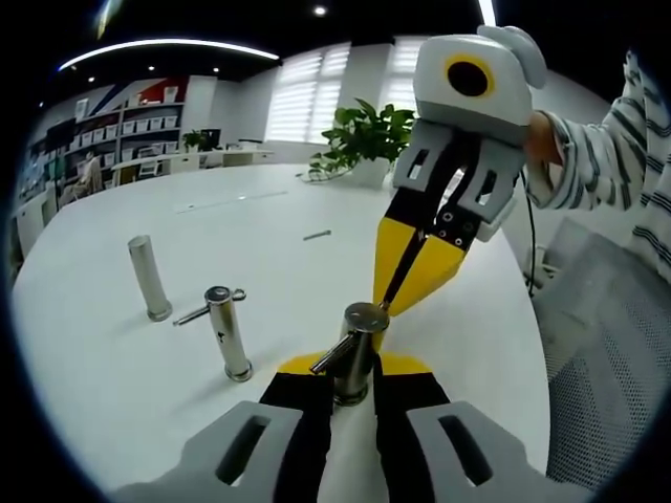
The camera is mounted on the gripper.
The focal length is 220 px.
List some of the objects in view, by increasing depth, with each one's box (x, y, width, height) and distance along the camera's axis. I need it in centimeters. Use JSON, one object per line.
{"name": "green potted plant", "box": [308, 99, 106, 89], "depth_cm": 73.4}
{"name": "green potted plant", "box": [182, 130, 23, 22], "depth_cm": 217.0}
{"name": "black computer monitor", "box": [201, 129, 20, 22], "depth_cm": 257.9}
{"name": "white desk", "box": [111, 149, 163, 38], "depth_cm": 274.4}

